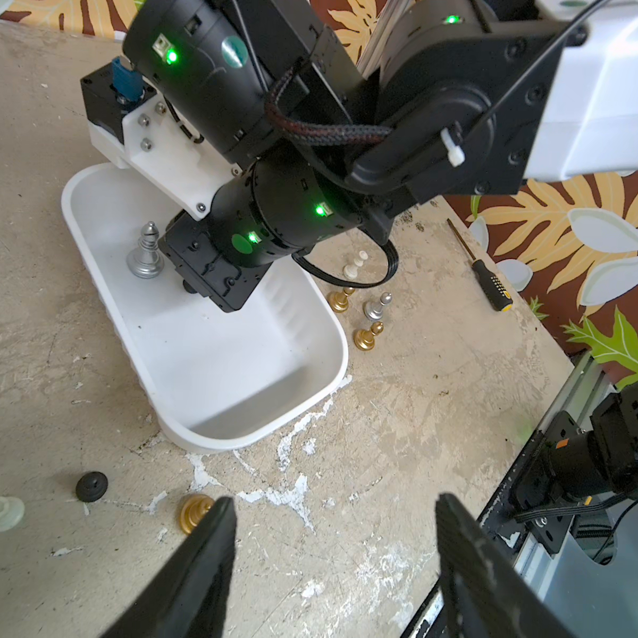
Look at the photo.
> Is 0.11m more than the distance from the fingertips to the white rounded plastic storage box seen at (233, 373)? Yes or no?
No
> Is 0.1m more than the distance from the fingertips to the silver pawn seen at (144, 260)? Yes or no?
No
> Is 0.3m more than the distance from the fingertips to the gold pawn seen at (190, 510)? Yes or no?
Yes
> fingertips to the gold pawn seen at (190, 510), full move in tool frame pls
0.104m to the left, 0.139m down and 0.102m forward
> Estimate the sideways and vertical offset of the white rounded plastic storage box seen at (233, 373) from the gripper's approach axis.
0.097m to the left and 0.103m down
